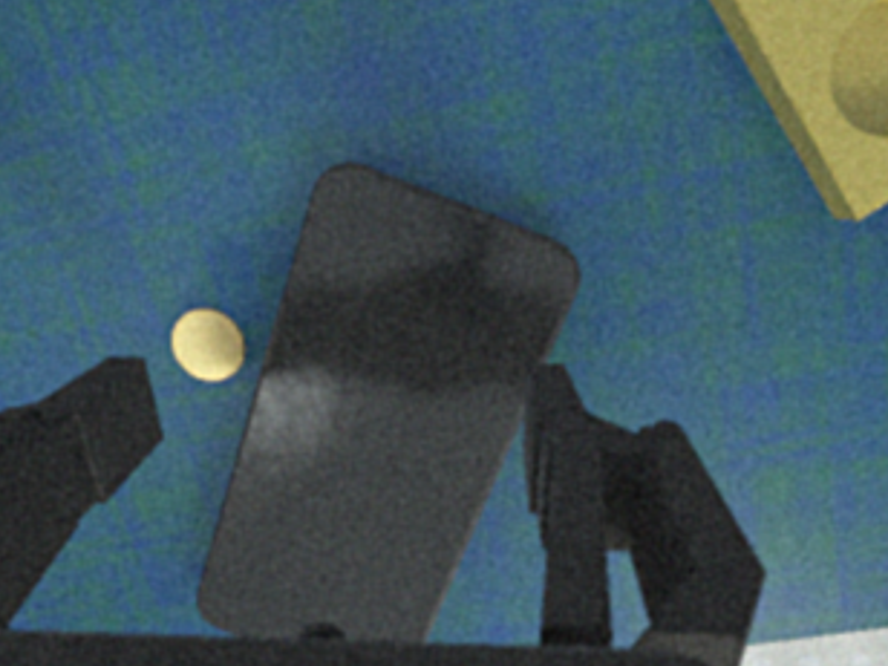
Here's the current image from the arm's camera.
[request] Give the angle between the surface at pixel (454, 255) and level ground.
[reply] 0 deg.
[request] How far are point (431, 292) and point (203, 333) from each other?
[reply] 0.063 m.
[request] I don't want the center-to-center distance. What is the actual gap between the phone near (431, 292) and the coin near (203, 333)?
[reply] 0.007 m.
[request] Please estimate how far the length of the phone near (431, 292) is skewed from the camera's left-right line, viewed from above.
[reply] 70 deg.
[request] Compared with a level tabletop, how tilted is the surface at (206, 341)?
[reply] 0 deg.
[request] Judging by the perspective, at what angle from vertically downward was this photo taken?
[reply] 14 deg.
